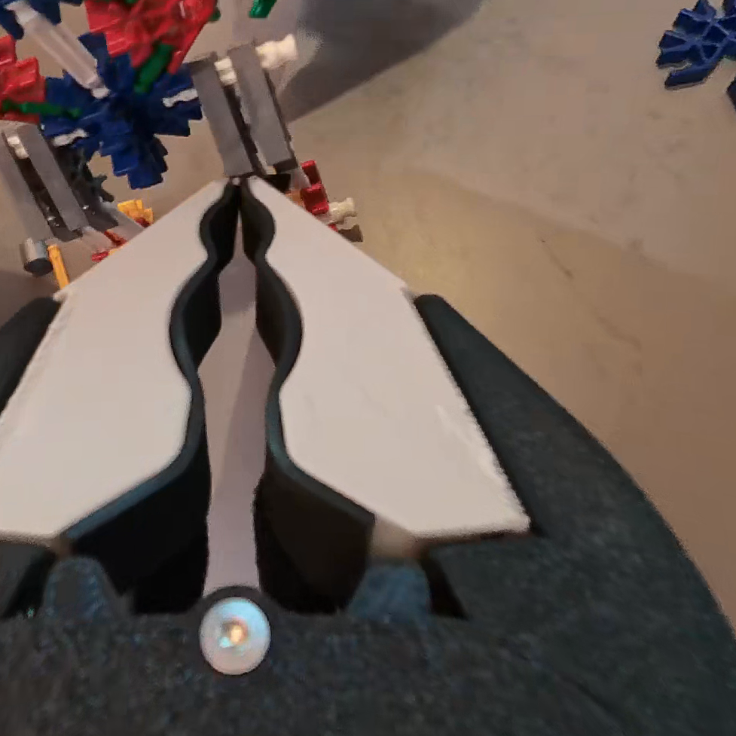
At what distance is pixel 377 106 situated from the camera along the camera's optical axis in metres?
0.192

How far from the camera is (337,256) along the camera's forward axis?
10.4cm

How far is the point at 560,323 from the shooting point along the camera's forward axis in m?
0.180

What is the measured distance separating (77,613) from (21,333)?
1.68 inches

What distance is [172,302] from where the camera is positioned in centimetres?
9.0

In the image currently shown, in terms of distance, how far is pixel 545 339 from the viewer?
7.09 inches

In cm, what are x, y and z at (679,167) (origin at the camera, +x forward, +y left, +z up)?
(18.2, -8.5, 5.9)

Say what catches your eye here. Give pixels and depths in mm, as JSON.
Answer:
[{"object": "grey table", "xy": [620, 268], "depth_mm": 181}]

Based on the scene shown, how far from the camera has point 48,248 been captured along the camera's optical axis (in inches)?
7.55

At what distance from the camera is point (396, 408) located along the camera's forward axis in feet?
0.268

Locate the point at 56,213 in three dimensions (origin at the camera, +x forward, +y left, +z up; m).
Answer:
(0.129, 0.074, 0.037)

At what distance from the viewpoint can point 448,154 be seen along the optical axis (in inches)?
7.40
